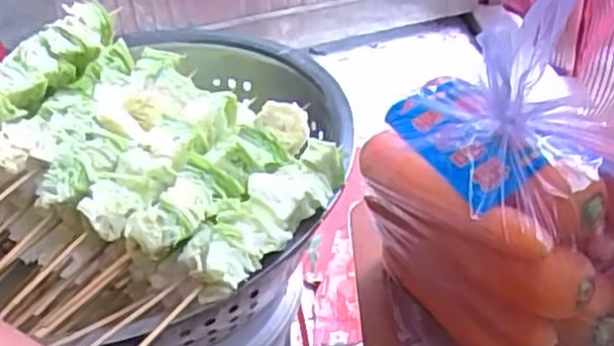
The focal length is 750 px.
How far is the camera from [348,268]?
959 millimetres

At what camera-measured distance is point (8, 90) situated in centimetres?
53.1

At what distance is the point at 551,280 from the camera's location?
0.396 metres

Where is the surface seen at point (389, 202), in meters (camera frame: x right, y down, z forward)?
(0.054, 0.019, 0.484)

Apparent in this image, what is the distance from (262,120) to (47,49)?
17.0cm

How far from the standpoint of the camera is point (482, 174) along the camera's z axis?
0.429 metres

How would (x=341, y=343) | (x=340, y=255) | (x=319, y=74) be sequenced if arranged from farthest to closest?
(x=340, y=255) → (x=341, y=343) → (x=319, y=74)

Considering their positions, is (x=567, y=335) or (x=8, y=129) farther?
(x=8, y=129)

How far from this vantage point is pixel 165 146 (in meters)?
0.501

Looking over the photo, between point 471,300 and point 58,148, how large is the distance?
0.939 feet

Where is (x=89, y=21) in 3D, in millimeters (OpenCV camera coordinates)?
(-160, -112, 562)

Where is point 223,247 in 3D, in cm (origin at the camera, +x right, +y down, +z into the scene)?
(-4.7, 4.2, 42.7)

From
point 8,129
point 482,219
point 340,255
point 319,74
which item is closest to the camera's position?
point 482,219

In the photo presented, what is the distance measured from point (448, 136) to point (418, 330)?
0.498ft

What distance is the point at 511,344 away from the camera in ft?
1.455

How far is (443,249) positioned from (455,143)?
0.235ft

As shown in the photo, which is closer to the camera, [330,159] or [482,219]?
[482,219]

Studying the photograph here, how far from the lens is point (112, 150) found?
49.6 cm

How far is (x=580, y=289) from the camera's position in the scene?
402mm

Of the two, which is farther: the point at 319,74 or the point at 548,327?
the point at 319,74

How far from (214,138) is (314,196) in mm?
84

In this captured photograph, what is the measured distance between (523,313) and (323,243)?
58.1 centimetres

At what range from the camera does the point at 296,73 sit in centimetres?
64.2
